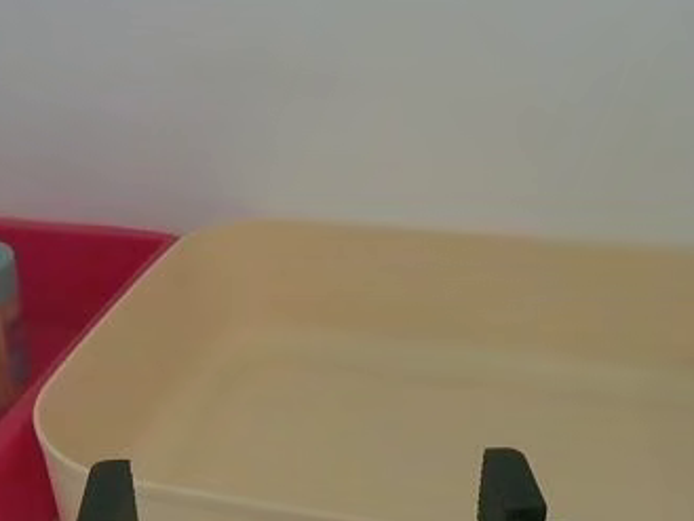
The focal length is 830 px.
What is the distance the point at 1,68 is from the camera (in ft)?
1.648

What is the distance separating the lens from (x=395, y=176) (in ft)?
1.578

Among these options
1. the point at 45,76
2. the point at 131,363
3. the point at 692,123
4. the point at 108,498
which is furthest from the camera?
the point at 45,76

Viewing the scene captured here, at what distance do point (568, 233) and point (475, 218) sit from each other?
51 millimetres

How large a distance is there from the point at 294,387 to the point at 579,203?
18.6 centimetres

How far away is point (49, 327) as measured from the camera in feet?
1.634

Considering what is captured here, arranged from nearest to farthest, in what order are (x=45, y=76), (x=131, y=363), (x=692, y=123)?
(x=131, y=363), (x=692, y=123), (x=45, y=76)

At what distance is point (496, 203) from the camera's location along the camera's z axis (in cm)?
47.5

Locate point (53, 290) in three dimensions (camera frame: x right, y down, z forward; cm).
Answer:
(-18.3, 1.8, 50.5)

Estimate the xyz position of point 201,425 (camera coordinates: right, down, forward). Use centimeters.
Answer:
(-7.6, 8.6, 42.3)

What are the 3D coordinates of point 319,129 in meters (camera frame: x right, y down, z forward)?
(-0.016, -0.075, 0.479)

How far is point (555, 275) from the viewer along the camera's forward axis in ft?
1.555

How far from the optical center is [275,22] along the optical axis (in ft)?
1.503

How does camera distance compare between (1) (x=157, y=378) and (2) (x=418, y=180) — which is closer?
(1) (x=157, y=378)

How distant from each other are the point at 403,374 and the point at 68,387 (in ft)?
0.689

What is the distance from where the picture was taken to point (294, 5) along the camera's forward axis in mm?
452

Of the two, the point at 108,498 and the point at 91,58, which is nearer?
the point at 108,498

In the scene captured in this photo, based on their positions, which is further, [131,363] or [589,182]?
[589,182]

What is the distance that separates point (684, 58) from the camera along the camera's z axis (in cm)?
42.6

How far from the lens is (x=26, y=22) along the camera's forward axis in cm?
48.6

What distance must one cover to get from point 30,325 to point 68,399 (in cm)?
20.0

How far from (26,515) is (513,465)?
0.739 feet

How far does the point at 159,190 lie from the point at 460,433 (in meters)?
0.239
